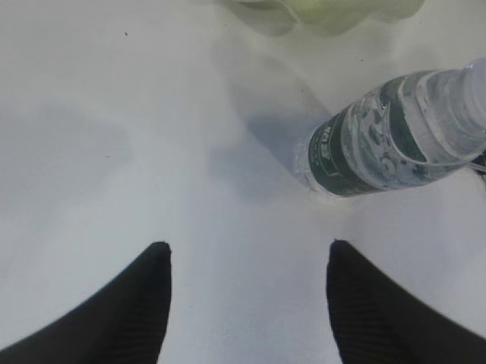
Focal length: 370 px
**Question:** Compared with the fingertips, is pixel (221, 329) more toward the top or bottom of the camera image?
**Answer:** Bottom.

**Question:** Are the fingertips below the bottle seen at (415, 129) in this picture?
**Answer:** Yes.

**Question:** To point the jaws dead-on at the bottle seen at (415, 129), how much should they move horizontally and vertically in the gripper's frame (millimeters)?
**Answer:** 75 mm right, 29 mm up.

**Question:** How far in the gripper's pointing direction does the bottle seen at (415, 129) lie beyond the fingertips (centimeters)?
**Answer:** 6.5 cm.

